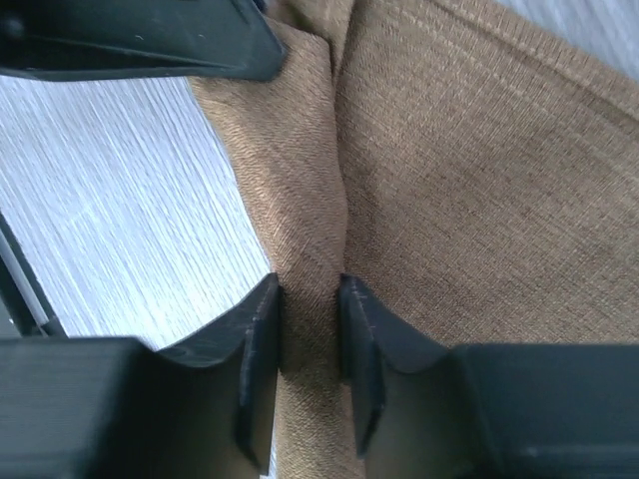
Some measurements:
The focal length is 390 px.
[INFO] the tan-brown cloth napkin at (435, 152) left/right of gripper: right
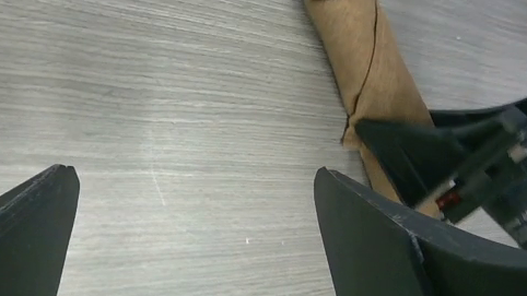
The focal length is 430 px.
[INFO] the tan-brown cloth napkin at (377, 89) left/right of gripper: right
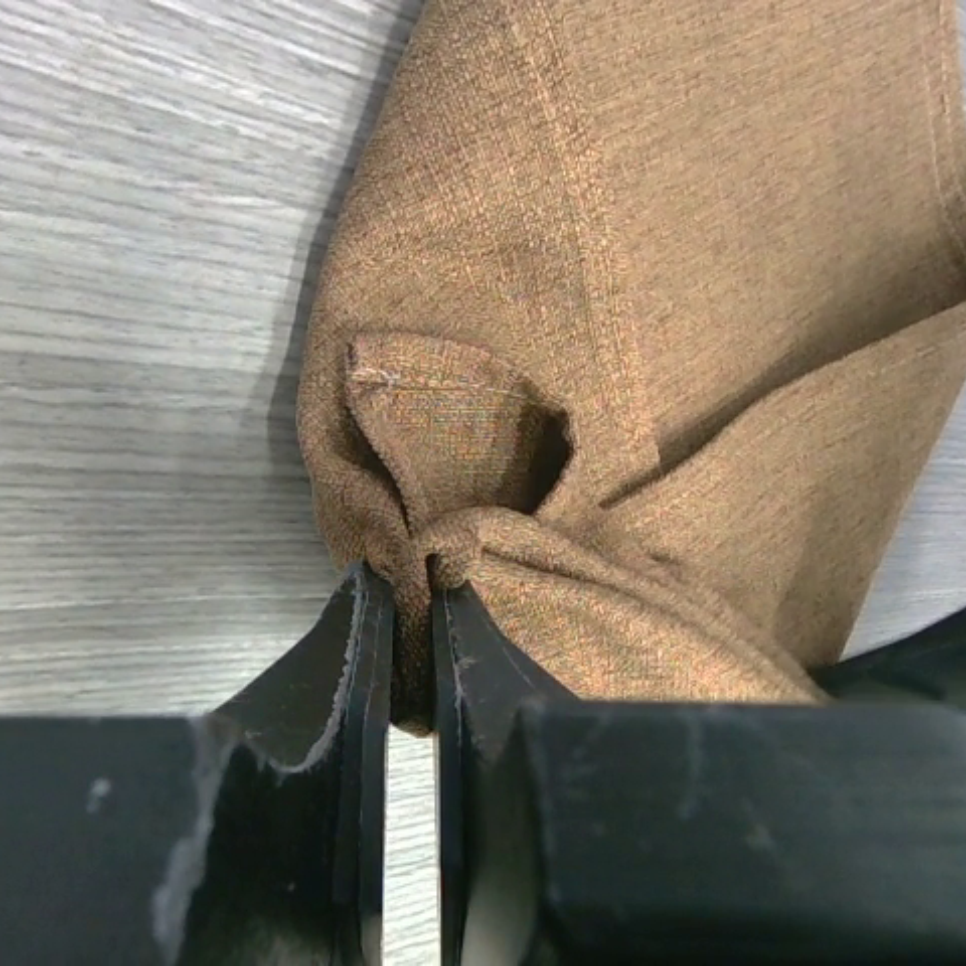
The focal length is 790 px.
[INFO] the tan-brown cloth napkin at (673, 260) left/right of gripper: right
